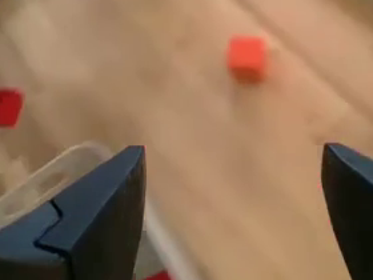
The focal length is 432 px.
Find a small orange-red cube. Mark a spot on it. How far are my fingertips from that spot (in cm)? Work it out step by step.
Where the fingertips would meet: pixel (238, 162), depth: about 10.9 cm
Small orange-red cube: pixel (249, 56), depth: about 37.6 cm
Ahead = object depth - fingertip depth = 37.6 - 10.9 = 26.7 cm
Right of the fingertips: about 3.5 cm
Down from the fingertips: about -4.6 cm
Distance = sqrt(ahead^2 + right^2 + down^2) = sqrt(26.7^2 + 3.5^2 + (-4.6)^2) = 27.3 cm
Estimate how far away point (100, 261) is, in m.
0.072
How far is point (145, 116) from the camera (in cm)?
41.2
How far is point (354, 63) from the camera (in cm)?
38.1
